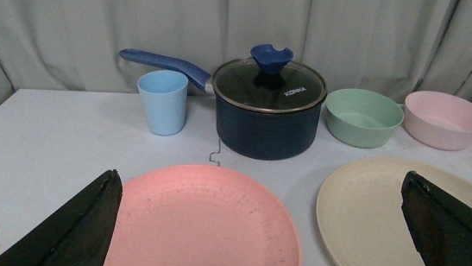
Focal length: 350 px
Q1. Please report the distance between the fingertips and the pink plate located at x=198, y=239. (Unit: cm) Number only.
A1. 31.1

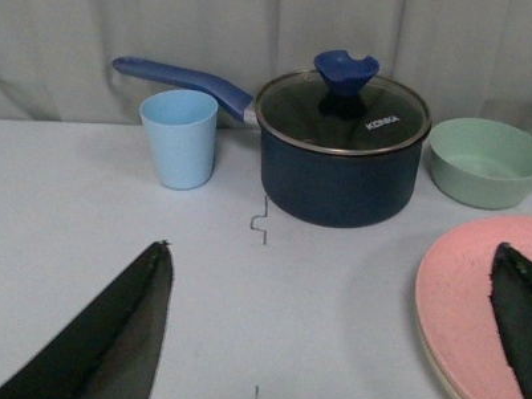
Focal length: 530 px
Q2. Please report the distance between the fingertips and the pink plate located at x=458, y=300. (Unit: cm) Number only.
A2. 35.6

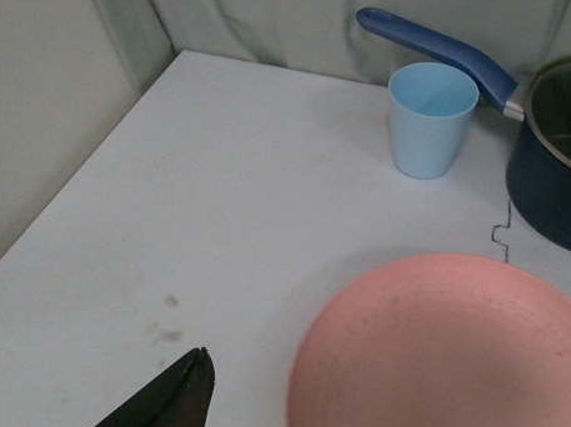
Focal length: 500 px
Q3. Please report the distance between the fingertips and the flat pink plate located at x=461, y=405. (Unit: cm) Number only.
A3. 26.3

